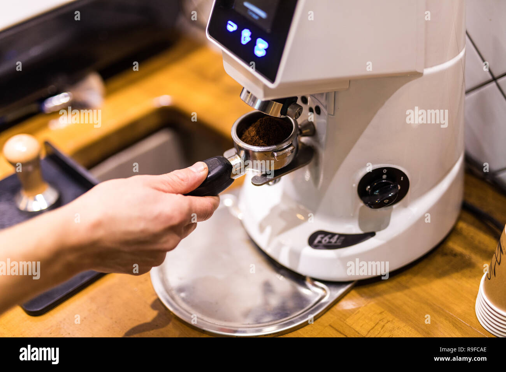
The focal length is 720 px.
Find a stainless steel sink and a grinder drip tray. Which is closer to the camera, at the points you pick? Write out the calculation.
Stainless steel sink: pixel (153, 146), depth ≈ 109.7 cm
Grinder drip tray: pixel (237, 283), depth ≈ 76.4 cm
Comparison: 76.4 < 109.7
Closer to the camera: grinder drip tray
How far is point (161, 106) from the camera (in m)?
1.05
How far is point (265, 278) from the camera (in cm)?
76.8
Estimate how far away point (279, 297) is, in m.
0.75
